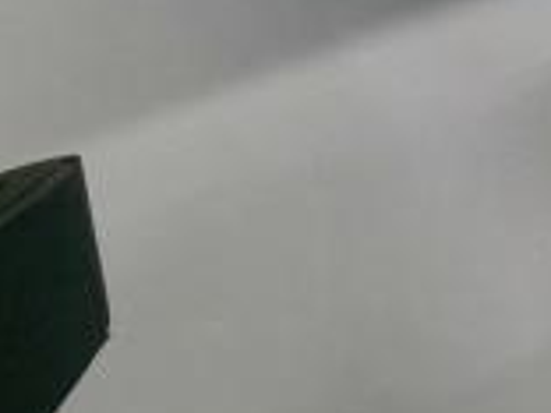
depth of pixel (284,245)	16.7 cm
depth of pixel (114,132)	19.3 cm
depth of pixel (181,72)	20.2 cm
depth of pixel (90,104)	20.0 cm
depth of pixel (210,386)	15.1 cm
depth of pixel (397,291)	15.7 cm
